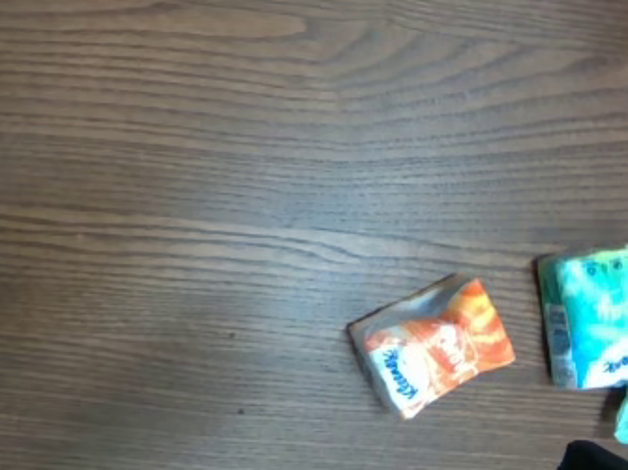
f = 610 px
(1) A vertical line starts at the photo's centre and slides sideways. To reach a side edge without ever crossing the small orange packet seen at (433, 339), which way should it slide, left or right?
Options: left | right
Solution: left
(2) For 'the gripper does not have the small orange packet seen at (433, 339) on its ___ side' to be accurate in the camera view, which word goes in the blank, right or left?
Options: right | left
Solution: left
